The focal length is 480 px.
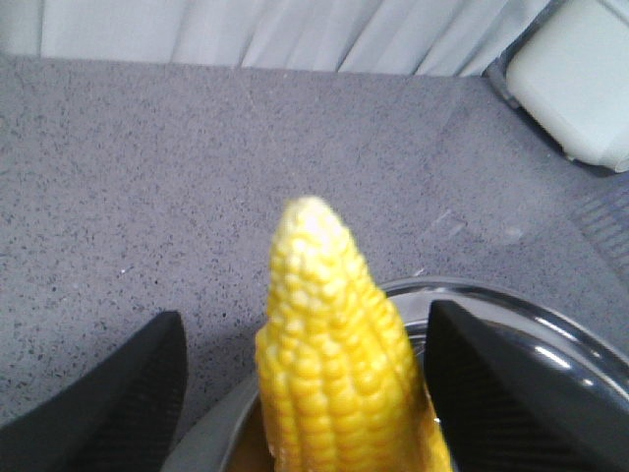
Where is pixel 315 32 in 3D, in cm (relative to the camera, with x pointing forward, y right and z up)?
(49.1, 1.3, 18.3)

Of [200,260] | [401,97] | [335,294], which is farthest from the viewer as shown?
[401,97]

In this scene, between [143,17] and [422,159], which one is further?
[422,159]

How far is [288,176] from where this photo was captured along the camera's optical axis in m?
0.415

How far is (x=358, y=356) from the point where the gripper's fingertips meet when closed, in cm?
2.4

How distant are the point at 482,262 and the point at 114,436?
426mm

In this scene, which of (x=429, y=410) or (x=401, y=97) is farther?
(x=401, y=97)

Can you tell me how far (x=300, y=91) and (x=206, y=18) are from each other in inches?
4.63

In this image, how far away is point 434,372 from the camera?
113mm

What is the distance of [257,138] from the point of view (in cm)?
42.5

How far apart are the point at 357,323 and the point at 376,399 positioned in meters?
0.017

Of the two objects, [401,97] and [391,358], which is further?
[401,97]

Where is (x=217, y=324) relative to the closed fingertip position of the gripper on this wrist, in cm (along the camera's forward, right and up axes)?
(19.0, -5.5, -3.9)

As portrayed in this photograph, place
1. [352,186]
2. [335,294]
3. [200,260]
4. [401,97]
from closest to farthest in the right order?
[335,294] → [200,260] → [352,186] → [401,97]

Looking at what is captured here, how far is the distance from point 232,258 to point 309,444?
0.813ft

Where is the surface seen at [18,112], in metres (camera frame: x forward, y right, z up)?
(0.337, -0.196, 0.071)

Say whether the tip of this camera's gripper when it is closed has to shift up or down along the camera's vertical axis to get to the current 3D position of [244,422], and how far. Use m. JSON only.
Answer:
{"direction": "down", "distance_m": 0.030}

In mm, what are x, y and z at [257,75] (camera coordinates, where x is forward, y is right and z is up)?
(479, -45, 138)

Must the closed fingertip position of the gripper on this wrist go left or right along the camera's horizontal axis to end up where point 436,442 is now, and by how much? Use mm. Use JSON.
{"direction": "right", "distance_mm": 31}

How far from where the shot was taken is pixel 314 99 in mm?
494

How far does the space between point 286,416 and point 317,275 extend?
33 millimetres

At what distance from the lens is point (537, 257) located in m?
0.493

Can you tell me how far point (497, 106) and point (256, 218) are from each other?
44.0 cm

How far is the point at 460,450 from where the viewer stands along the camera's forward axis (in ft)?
0.329

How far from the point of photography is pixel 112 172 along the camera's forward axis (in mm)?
345

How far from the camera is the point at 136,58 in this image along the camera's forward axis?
1.357 ft

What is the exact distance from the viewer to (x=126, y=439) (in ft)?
0.265
